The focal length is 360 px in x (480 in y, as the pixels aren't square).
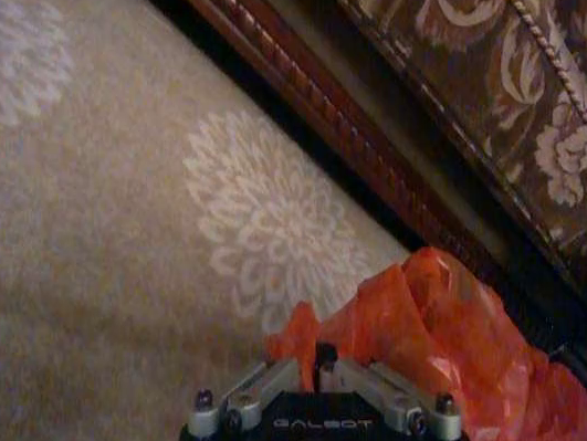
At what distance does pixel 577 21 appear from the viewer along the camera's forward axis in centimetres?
122.6

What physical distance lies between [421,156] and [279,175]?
324 millimetres

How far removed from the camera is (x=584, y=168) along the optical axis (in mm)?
723

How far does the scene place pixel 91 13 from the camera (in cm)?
56.0

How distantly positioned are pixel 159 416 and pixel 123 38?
0.457 m

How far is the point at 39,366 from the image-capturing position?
302 mm

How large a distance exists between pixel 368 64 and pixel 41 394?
0.626 meters

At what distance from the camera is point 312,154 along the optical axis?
0.866 m

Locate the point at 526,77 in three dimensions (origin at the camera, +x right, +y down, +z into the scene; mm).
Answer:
(410, -188, 631)

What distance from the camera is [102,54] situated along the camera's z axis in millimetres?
533

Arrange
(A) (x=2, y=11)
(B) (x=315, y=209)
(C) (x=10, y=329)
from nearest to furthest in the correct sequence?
(C) (x=10, y=329)
(A) (x=2, y=11)
(B) (x=315, y=209)

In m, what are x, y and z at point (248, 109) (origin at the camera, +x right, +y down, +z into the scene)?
(-0.093, -0.171, 0.747)

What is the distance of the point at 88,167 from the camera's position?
0.429 metres

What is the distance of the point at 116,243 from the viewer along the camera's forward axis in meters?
0.407

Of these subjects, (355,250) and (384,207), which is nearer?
(355,250)

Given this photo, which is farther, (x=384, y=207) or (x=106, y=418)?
(x=384, y=207)

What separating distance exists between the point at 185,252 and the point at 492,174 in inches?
23.18

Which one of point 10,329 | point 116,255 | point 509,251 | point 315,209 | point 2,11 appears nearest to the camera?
point 10,329

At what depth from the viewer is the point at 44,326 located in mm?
319

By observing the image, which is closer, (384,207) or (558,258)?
(558,258)

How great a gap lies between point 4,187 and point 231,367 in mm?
275

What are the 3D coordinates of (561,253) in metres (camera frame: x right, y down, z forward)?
(0.609, 0.057, 0.811)

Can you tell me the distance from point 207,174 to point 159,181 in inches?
3.53
